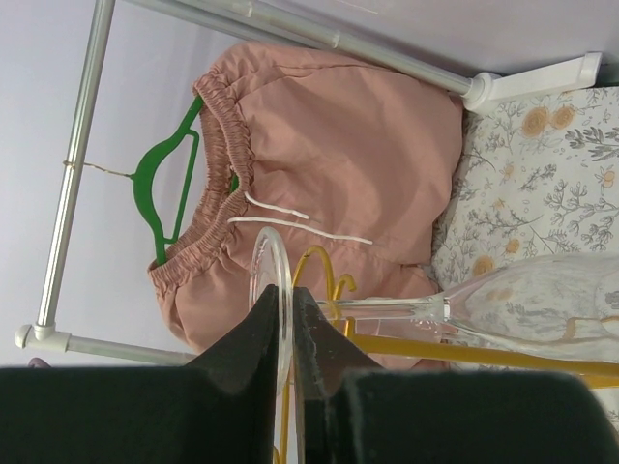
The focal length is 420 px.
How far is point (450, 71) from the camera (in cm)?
62.7
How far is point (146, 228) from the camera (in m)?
0.730
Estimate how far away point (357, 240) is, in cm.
59.5
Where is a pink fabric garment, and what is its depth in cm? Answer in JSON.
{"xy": [333, 132], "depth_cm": 55.5}
